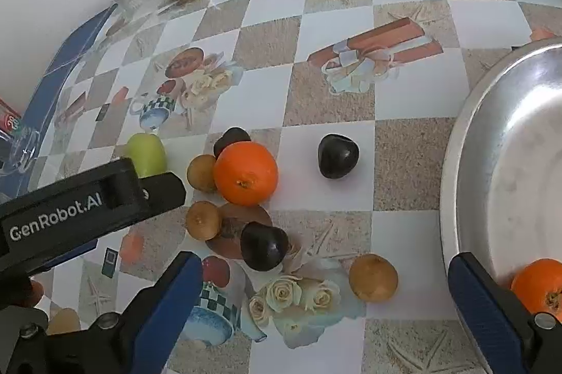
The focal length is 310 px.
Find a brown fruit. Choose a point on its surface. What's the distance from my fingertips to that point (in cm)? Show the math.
Where the fingertips would meet: pixel (325, 254), depth: about 12.9 cm
Brown fruit: pixel (372, 278), depth: about 14.5 cm
Forward = object depth - fingertip depth = 14.5 - 12.9 = 1.6 cm
Right of the fingertips: about 2.3 cm
Down from the fingertips: about 1.7 cm
Total distance = sqrt(forward^2 + right^2 + down^2) = sqrt(1.6^2 + 2.3^2 + 1.7^2) = 3.3 cm
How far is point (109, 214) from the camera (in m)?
0.09
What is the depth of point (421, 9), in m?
0.23
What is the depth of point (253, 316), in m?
0.17
